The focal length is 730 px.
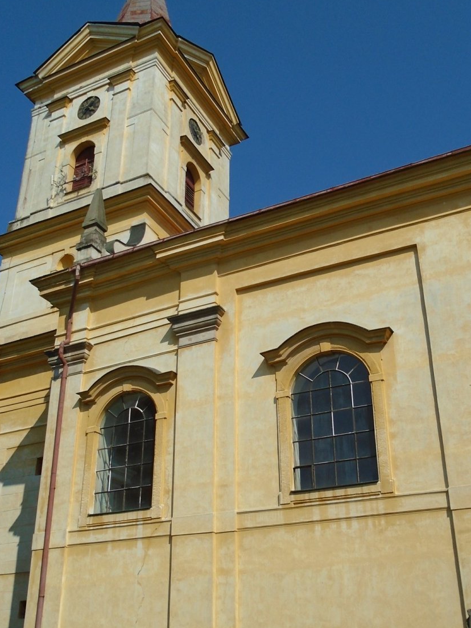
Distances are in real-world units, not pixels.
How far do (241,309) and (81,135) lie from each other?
12.9 metres

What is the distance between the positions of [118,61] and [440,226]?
16.0m

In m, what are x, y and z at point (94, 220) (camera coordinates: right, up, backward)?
(-3.23, 2.13, -16.89)

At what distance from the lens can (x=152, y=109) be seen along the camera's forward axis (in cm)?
2268

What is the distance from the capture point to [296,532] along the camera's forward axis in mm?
10950

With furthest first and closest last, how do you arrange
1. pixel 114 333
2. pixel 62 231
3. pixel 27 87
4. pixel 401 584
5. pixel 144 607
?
pixel 27 87 → pixel 62 231 → pixel 114 333 → pixel 144 607 → pixel 401 584

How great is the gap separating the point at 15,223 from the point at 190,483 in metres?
13.9

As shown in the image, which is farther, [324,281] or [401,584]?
[324,281]

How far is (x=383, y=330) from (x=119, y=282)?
5.96m

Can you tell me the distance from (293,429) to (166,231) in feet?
36.0

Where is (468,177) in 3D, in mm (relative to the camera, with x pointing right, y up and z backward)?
(3762, 2196, -11938)

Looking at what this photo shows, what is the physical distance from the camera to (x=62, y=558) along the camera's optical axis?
42.4 ft

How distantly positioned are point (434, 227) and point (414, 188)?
2.56 feet

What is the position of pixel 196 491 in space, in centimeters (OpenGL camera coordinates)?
(-64, -292, -1191)

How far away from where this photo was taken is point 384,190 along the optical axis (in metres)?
12.5

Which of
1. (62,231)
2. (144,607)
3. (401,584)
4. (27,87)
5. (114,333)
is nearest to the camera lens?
(401,584)

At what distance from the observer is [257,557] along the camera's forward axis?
437 inches

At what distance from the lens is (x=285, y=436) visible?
38.5 ft

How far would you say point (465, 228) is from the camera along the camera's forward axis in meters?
11.7

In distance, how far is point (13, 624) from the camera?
50.8 ft

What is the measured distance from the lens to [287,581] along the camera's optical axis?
35.1 ft

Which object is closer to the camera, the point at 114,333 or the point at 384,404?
the point at 384,404
